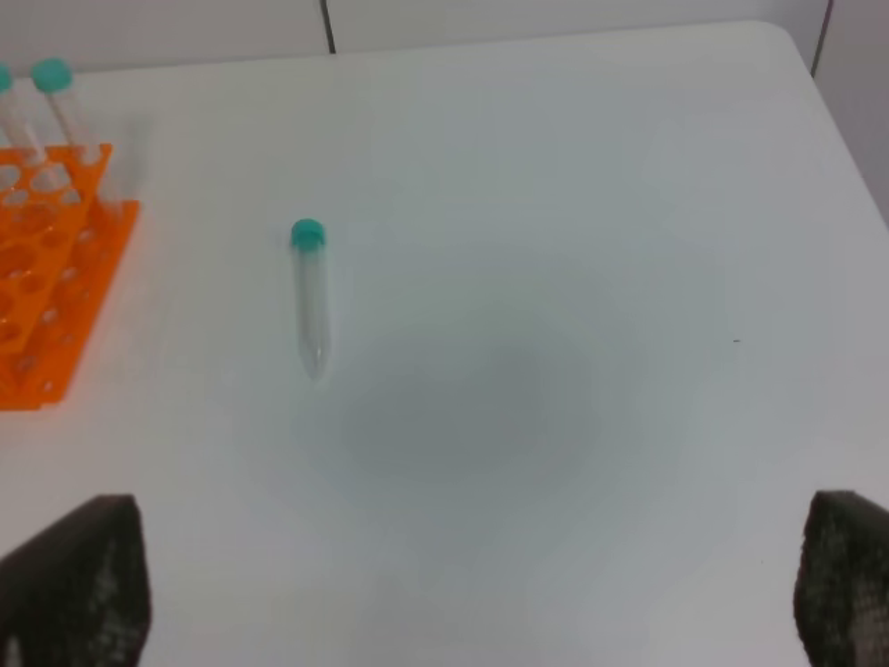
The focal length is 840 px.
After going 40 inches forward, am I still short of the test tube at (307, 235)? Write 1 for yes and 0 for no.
0
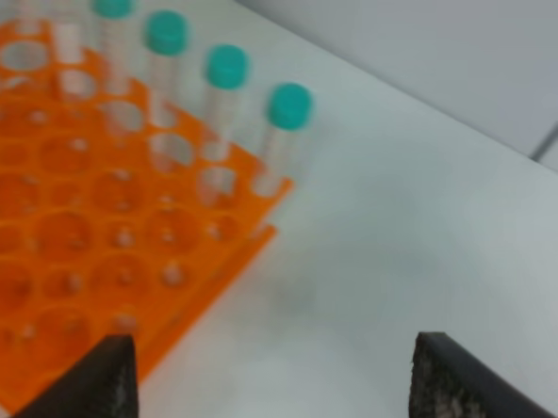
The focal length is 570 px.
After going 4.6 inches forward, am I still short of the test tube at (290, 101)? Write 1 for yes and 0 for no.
1
